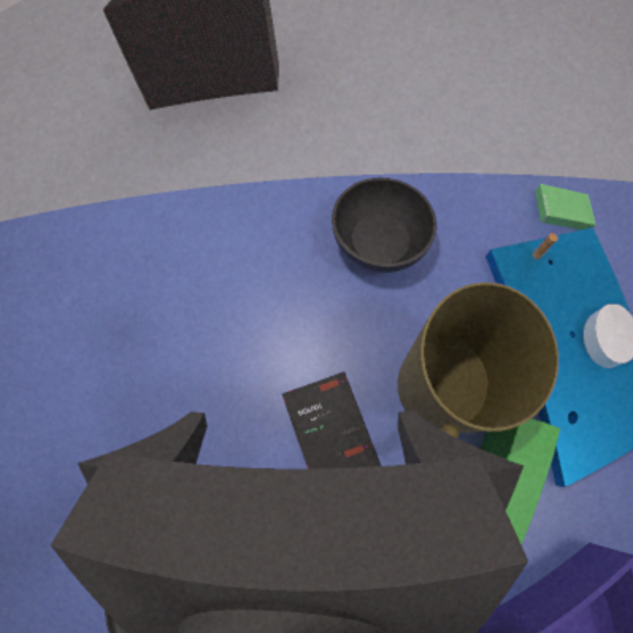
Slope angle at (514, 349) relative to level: 88 degrees
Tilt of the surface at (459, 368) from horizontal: 0 degrees
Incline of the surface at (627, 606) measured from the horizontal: 90 degrees
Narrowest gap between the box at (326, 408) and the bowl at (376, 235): 8.1 centimeters
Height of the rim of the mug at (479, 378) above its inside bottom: 10.2 centimeters
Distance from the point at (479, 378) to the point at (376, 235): 15.0 centimeters
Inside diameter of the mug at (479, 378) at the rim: 7.9 centimeters
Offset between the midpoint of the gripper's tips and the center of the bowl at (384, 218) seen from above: 17.0 centimeters
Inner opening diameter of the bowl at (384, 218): 8.1 centimeters
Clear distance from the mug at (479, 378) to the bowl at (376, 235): 5.4 centimeters
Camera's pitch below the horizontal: 71 degrees
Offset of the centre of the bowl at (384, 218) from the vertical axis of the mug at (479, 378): 13.5 centimeters
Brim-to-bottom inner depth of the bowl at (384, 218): 3.2 centimeters
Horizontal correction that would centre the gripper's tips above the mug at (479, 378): 10.4 centimeters
